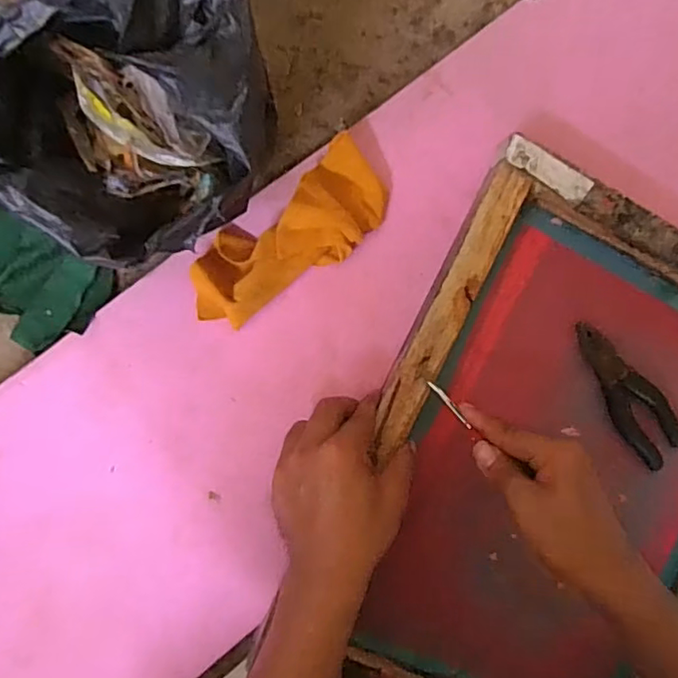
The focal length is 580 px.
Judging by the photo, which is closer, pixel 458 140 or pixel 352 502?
pixel 352 502

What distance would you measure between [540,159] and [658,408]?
23.7 centimetres

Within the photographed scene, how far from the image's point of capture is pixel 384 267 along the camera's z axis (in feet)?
1.58

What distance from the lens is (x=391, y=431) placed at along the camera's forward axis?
44.3cm

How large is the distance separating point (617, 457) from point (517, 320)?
0.499 feet

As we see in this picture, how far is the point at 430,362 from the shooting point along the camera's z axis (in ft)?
1.46

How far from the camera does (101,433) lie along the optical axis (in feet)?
1.54

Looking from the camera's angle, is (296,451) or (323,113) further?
(323,113)

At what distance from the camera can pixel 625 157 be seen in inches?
19.15

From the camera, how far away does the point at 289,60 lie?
49.1 centimetres

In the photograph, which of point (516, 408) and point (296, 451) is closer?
point (296, 451)

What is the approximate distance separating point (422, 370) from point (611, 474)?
0.20 meters

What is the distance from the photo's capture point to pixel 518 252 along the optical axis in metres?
0.48

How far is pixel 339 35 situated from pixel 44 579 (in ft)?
1.61

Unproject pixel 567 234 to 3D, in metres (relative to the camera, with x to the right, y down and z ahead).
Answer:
(0.198, -0.088, 0.482)

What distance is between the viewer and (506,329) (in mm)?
479

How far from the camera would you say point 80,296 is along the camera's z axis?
48.2 centimetres

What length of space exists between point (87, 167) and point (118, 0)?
3.86 inches

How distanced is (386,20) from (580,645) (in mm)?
564

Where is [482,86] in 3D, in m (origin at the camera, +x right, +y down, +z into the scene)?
(0.122, -0.206, 0.480)

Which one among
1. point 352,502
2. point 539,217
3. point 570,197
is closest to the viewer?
point 352,502

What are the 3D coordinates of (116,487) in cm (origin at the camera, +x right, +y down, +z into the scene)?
(-16.9, 11.9, 47.6)

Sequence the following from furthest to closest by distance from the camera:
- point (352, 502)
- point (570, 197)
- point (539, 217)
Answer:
point (539, 217)
point (570, 197)
point (352, 502)
